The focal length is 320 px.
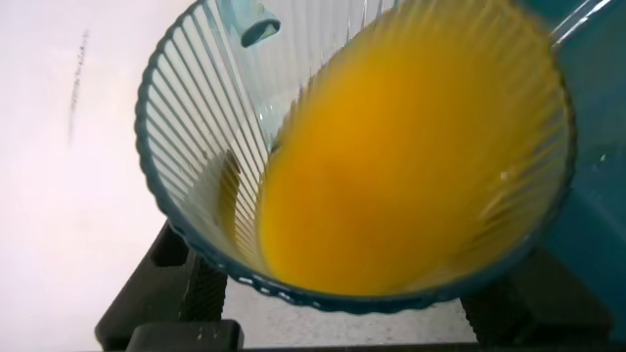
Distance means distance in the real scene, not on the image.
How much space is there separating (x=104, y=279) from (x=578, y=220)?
48.0 centimetres

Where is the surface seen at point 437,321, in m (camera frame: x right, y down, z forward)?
(0.099, 0.110, 0.237)

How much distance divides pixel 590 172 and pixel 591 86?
48 millimetres

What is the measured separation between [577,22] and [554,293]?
0.580 feet

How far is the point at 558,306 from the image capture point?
72 mm

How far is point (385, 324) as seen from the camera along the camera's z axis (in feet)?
0.891

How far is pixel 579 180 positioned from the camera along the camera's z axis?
0.174m

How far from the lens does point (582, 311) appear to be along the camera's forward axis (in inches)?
2.77

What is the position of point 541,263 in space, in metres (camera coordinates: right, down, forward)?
(0.061, 0.023, 0.081)

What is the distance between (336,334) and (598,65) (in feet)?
0.966

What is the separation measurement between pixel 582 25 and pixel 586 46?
0.038ft

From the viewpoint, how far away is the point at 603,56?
169 millimetres

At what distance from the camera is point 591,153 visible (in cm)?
17.1

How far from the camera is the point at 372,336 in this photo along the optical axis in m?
0.282

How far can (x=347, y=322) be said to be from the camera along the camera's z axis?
307 millimetres

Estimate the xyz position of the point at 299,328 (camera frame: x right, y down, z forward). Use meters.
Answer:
(-0.008, 0.177, 0.364)

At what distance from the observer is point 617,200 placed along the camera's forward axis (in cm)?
16.3
